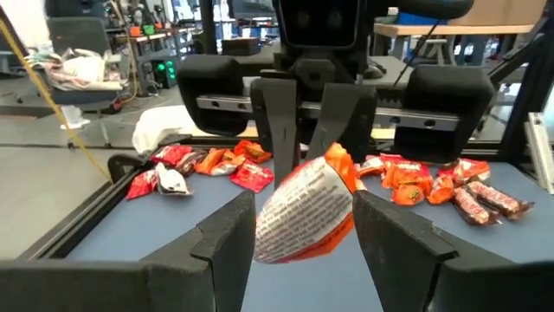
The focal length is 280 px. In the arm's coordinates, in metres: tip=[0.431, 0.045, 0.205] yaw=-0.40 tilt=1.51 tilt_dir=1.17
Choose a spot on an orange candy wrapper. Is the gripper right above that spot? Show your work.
Orange candy wrapper: at (305, 224)
Spot straight below the gripper: (305, 246)
Error right in the image ≈ 0.001 m
Error up in the image ≈ 0.004 m
Image right, in the arm's axes = (cos(yaw), sin(yaw)) = (cos(-0.40), sin(-0.40)) = (0.921, -0.389)
Image up, in the arm's axes = (-sin(yaw), cos(yaw)) = (0.389, 0.921)
Move = error right × image right + error up × image up = 0.001 × (0.921, -0.389) + 0.004 × (0.389, 0.921) = (0.002, 0.003) m
Goal = tip + move = (0.431, 0.045) + (0.002, 0.003) = (0.433, 0.048) m
Length of the move = √(0.002² + 0.003²) = 0.004 m
Lined up (within 0.02 m)? 0.004 < 0.02, so yes
